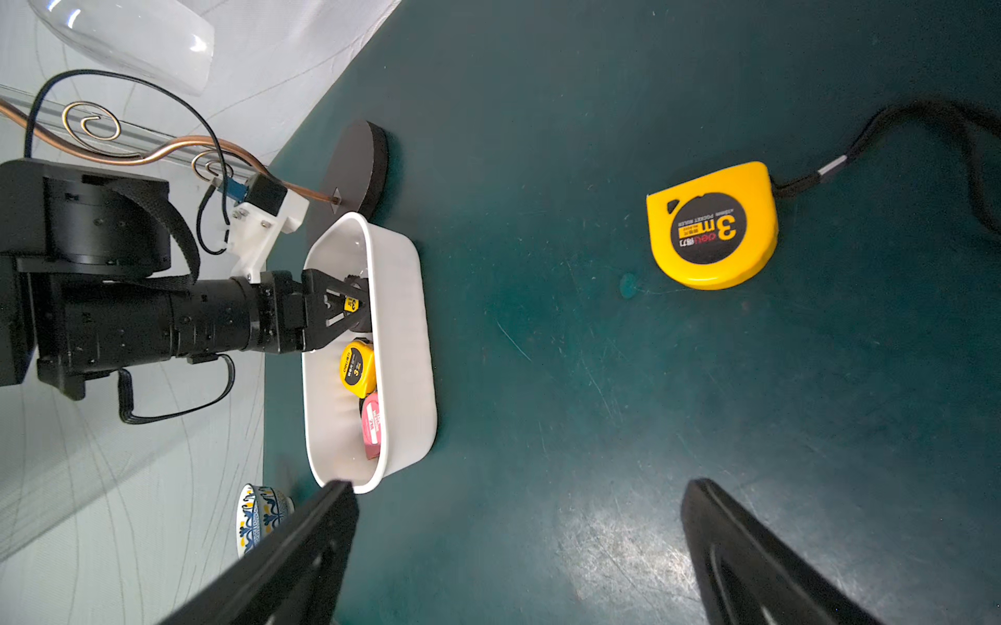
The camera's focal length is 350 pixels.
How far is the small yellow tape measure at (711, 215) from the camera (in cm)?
17.3
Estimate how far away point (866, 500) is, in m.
0.154
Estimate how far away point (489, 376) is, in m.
0.303
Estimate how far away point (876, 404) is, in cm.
15.4
